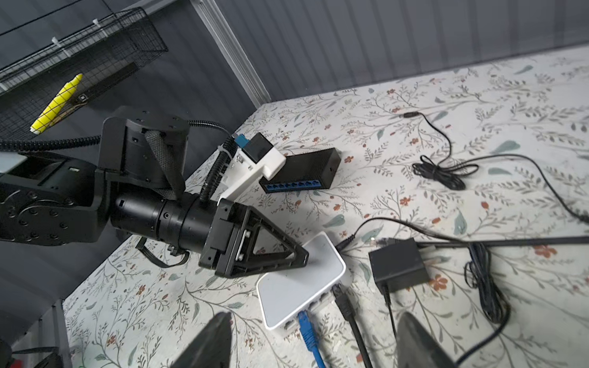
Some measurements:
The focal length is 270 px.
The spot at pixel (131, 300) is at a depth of 49.6 centimetres.
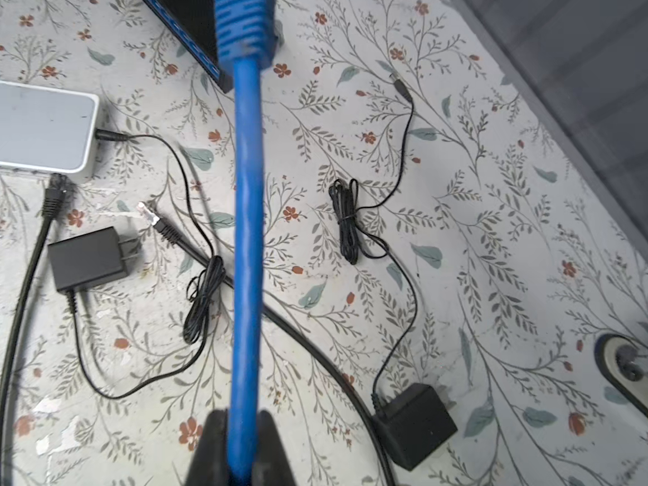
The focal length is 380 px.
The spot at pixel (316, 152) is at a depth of 36.0 centimetres.
